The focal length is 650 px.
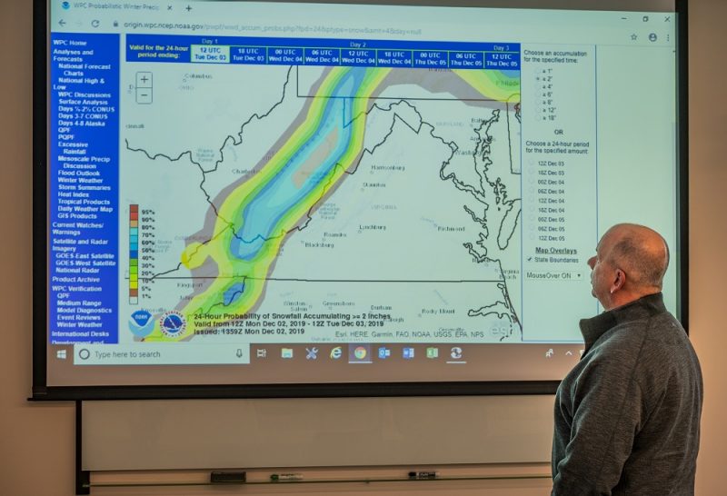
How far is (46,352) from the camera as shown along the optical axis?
2.40m

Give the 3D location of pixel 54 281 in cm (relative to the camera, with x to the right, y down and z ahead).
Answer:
(-115, 12, 240)

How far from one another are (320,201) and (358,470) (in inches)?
41.1

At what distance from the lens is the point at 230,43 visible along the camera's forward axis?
245 cm

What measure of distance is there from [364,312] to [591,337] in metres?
0.94

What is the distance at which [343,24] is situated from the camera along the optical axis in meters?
2.49

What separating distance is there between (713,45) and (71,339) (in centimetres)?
276

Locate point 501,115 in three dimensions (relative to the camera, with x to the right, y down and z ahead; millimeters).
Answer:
(536, -515, 2518)

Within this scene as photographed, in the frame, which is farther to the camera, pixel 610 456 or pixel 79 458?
pixel 79 458

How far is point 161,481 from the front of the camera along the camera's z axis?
7.97ft

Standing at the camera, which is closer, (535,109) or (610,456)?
(610,456)

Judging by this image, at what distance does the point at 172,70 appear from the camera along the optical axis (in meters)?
2.44

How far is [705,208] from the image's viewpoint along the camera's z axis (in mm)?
2605

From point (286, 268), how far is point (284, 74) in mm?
740

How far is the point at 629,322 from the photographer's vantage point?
164 centimetres

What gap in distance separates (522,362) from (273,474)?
1.05m

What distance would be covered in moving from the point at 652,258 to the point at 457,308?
95 cm

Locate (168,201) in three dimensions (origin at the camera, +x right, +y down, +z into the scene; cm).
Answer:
(-73, -18, 243)

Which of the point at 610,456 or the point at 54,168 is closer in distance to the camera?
the point at 610,456

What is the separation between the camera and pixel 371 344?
8.13 ft

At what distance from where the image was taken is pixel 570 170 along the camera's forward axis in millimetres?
2531
